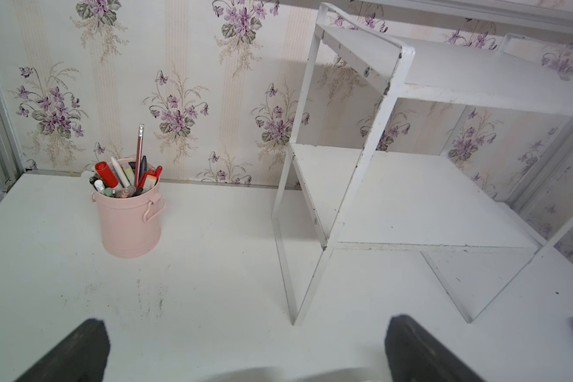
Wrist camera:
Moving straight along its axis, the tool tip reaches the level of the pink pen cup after 11.0 inches.
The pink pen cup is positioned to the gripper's left.
